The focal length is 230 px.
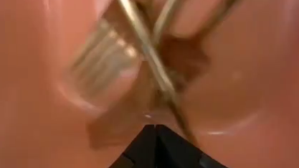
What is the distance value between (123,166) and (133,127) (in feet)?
0.28

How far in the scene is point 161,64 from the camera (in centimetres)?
13.5

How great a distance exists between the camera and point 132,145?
0.265ft

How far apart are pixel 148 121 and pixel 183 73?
3.7 centimetres

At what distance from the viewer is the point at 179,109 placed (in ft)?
0.46

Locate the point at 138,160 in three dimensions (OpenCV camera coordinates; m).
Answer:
(-0.003, 0.023, 0.069)

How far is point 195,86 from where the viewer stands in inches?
5.45

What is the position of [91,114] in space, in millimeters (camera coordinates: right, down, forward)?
(-39, 20, 153)

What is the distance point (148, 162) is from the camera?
68 millimetres

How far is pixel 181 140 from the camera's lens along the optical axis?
8.7 centimetres

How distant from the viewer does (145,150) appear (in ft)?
0.25

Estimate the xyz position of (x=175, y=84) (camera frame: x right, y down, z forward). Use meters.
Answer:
(0.015, 0.000, 0.138)

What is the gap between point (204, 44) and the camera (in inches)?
5.15

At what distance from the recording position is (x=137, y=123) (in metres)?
0.15
